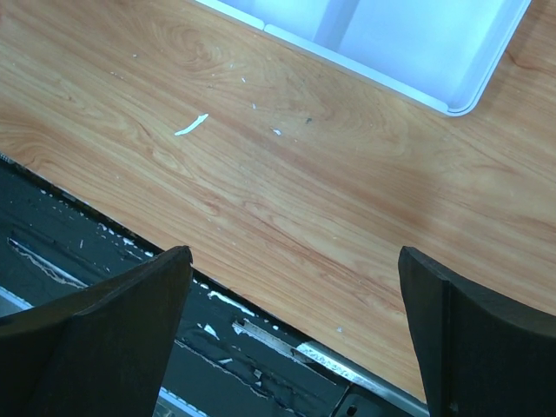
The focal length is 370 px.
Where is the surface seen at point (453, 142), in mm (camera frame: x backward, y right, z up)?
(-245, 120, 45)

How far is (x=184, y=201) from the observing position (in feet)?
1.04

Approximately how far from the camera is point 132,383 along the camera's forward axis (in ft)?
0.34

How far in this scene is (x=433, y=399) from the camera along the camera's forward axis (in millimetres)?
107

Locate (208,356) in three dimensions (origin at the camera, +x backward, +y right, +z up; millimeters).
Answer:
(-340, -62, -132)

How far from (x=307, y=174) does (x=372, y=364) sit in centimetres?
16.1

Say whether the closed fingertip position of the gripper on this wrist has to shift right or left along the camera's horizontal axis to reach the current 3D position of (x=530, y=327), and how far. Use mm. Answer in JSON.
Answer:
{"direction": "right", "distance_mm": 42}

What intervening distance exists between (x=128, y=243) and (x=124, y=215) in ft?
0.08

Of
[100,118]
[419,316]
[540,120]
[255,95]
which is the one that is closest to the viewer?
[419,316]

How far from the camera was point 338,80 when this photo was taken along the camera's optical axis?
0.858ft

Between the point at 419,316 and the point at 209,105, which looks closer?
the point at 419,316

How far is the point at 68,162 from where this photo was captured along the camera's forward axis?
34.8 cm

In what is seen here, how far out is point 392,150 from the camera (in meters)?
0.26

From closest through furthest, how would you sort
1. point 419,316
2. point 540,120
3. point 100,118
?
1. point 419,316
2. point 540,120
3. point 100,118

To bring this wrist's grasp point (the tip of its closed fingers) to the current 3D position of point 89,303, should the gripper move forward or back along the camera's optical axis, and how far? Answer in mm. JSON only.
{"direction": "back", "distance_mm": 58}

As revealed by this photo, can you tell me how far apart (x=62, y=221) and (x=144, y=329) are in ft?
0.98

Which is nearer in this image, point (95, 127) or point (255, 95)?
point (255, 95)

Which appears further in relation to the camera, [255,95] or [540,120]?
[255,95]

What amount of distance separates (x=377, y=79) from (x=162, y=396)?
33.9 centimetres

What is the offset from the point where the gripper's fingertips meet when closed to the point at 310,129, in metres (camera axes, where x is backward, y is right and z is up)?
(-0.125, 0.018, 0.077)

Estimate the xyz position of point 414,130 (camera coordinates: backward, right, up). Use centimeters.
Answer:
(-25.2, 9.5, 5.4)

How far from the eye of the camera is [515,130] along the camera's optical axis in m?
0.23

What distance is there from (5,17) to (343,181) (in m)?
0.32

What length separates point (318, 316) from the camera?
0.986 ft

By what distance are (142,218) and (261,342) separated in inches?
5.86

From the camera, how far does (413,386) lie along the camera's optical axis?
0.942 feet

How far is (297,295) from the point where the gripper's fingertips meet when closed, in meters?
0.16
